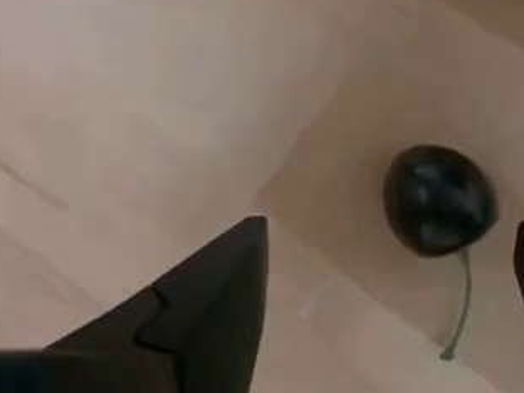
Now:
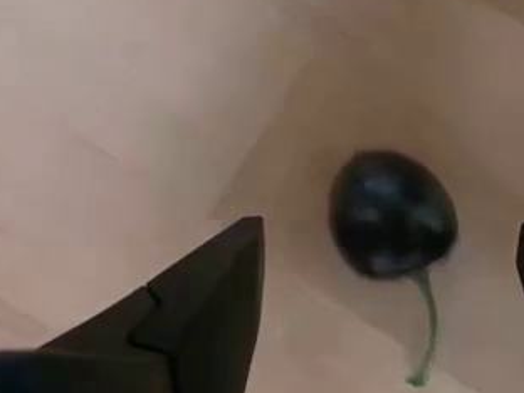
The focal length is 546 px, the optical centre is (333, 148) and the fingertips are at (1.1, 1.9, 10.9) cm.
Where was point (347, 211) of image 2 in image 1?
[401, 194]
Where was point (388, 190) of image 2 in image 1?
[434, 178]
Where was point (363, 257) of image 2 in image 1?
[415, 236]
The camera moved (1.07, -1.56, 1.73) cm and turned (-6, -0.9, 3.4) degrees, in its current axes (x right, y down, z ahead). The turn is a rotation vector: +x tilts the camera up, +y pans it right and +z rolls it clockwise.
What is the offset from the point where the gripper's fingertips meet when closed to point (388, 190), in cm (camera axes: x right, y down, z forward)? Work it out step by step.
In image 1: (434, 178)
Lens distortion: small
Corrected for the turn = (434, 178) rotated by (6, 0.9, -3.4) degrees = (443, 114)
Disparity in y = 114 - 190 = -76 px
Pixels from centre = 114 - 148 = -34 px
Depth = (focal length × move down - pixels from centre × move ahead) / disparity = (546 × (-1.56) - (-34) × 1.73) / (-76) = (-851.76 - (-58.82)) / (-76) = -792.94 / (-76) = 10.4 cm
Right of the camera = (x - centre x) × depth / focal length = (388 - 333) × 10.4 / 546 = 1.0 cm
Down from the camera = (y - centre y) × depth / focal length = (190 - 148) × 10.4 / 546 = 0.8 cm
Offset = (right, down, depth) - fingertips = (1.0, 0.8, 10.4) - (1.1, 1.9, 10.9) = (-0.1, -1.1, -0.5) cm
If I closed now, would that point be between the fingertips? maybe
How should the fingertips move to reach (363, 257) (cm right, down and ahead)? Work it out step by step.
In image 1: (415, 236)
Lens distortion: small
Corrected for the turn = (415, 236) rotated by (6, 0.9, -3.4) degrees = (426, 173)
Disparity in y = 173 - 257 = -84 px
Pixels from centre = 173 - 148 = 25 px
Depth = (focal length × move down - pixels from centre × move ahead) / disparity = (546 × (-1.56) - 25 × 1.73) / (-84) = (-851.76 - 43.25) / (-84) = -895.01 / (-84) = 10.7 cm
Right of the camera = (x - centre x) × depth / focal length = (363 - 333) × 10.7 / 546 = 0.6 cm
Down from the camera = (y - centre y) × depth / focal length = (257 - 148) × 10.7 / 546 = 2.1 cm
Offset = (right, down, depth) - fingertips = (0.6, 2.1, 10.7) - (1.1, 1.9, 10.9) = (-0.5, 0.2, -0.2) cm
If I closed now, would that point be between the fingertips? yes
